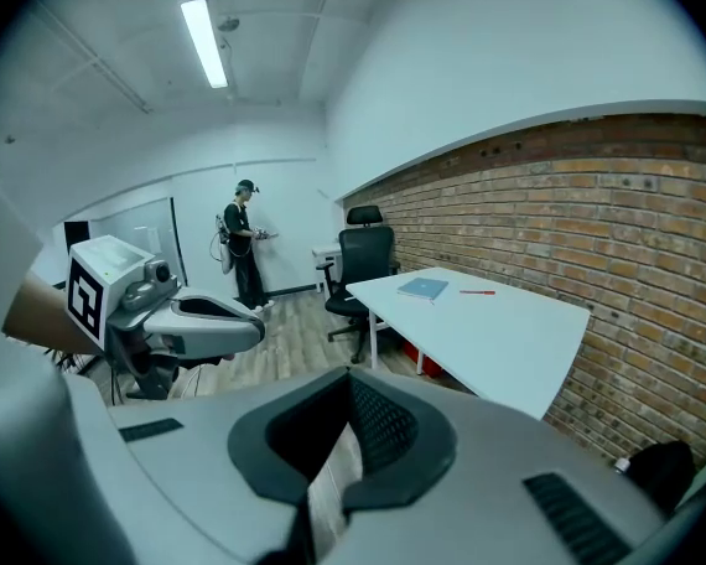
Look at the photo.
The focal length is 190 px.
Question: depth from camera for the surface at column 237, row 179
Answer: about 2.30 metres

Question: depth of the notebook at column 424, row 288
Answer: about 0.74 metres

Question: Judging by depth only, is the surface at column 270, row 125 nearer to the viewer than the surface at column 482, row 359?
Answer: no

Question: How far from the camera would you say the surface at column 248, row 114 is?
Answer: about 2.04 metres

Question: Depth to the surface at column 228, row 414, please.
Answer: about 0.05 metres

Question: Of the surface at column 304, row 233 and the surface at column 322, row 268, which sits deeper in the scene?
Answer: the surface at column 304, row 233

